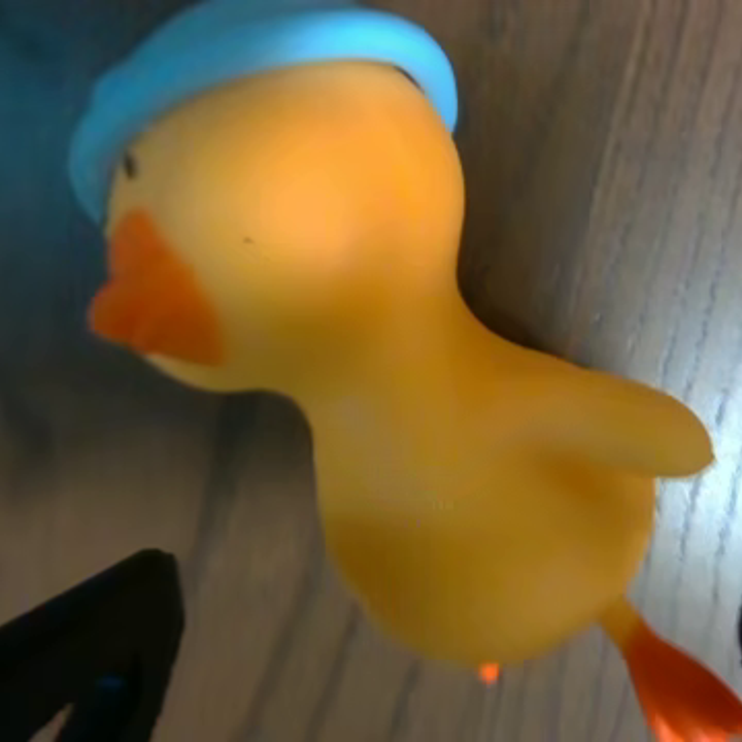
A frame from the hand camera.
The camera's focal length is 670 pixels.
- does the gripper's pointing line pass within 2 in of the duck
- Nope
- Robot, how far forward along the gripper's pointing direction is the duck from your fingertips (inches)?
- 0.2 in
